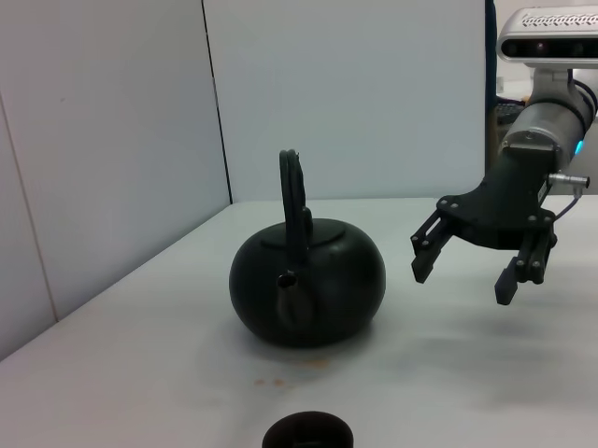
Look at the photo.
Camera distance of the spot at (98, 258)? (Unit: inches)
Somewhere near 25.6 in.
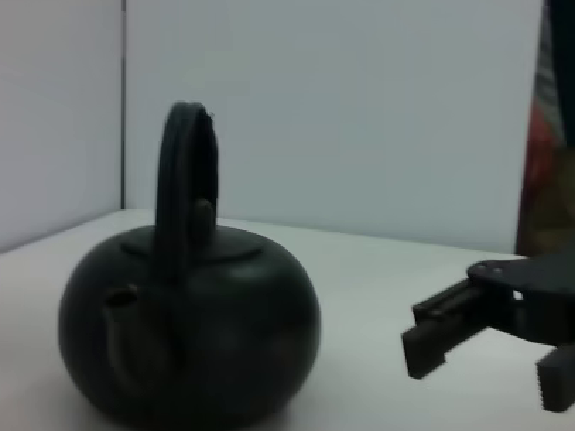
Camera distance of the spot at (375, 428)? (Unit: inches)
Somewhere near 17.3 in.
